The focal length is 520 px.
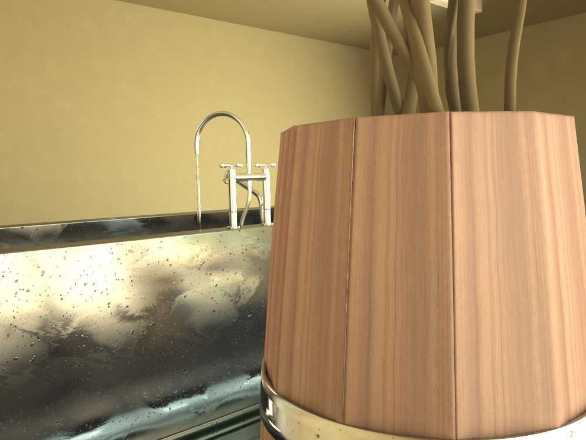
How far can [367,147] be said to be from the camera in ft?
0.88

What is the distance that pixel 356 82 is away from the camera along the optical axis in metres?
7.14

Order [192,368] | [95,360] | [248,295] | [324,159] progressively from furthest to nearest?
[248,295] → [192,368] → [95,360] → [324,159]

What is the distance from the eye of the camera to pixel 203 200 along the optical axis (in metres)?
5.71

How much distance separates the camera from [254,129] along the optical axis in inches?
240

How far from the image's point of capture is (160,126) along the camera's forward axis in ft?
17.5

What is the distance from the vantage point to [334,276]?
0.28 meters

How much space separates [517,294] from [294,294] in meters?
0.12

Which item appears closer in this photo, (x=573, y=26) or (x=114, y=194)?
(x=114, y=194)

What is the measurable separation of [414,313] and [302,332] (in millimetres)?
68

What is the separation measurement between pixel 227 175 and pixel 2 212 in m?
3.16

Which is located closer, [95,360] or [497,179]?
[497,179]

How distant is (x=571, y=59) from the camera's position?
5.93m

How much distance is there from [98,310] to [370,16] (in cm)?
155

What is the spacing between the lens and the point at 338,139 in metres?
0.28

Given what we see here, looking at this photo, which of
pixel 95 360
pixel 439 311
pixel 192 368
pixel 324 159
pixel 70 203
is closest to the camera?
pixel 439 311

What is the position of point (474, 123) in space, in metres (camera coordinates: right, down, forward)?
(0.09, -0.05, 0.26)

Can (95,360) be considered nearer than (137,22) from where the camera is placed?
Yes

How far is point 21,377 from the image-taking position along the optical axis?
59.9 inches

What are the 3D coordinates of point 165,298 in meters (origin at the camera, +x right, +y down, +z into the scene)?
(-0.44, 0.27, 1.80)

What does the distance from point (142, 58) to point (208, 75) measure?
750 mm

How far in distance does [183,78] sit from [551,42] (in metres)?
4.24

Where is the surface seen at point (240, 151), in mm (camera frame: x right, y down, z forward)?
(-598, -781, 5986)
